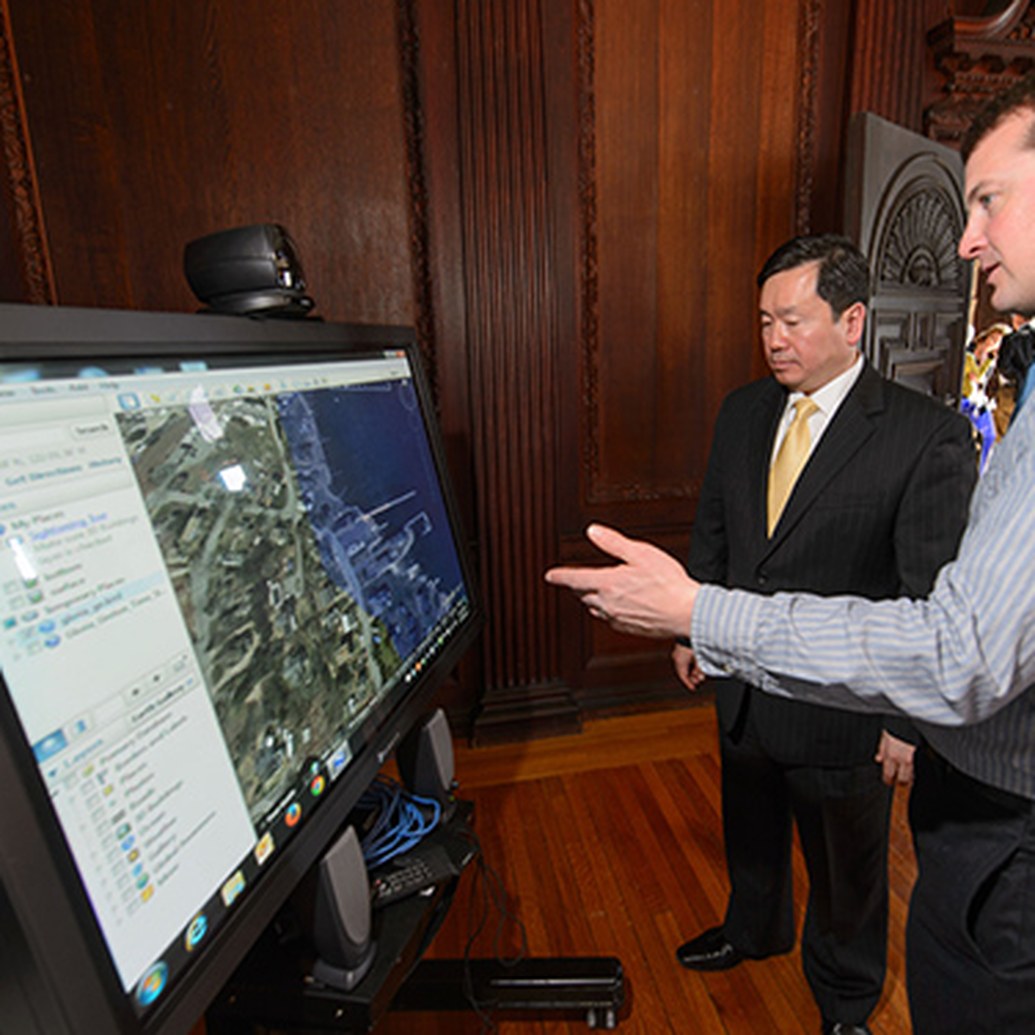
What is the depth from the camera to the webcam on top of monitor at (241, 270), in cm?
106.5
